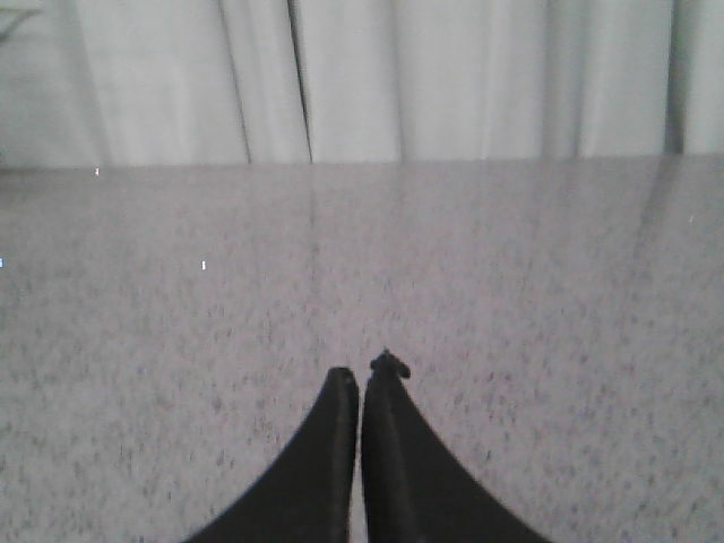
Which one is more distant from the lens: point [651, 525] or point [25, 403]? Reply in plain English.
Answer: Point [25, 403] is farther.
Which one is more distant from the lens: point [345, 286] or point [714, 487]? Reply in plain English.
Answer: Point [345, 286] is farther.
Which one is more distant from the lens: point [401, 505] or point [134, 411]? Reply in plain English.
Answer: Point [134, 411] is farther.
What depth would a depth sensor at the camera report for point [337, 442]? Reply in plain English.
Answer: Maybe 3.3 inches.
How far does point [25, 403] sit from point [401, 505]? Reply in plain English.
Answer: 10.1 inches
